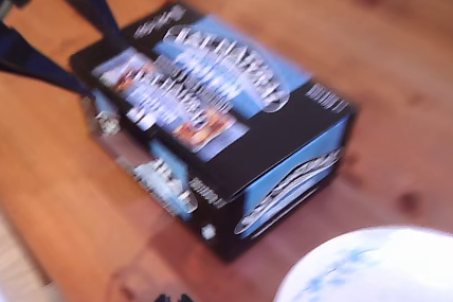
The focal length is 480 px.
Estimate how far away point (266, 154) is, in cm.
36.6
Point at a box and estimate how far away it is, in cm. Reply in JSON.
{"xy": [223, 127], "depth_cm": 38.7}
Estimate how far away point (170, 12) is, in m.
0.492
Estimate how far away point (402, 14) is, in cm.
60.4
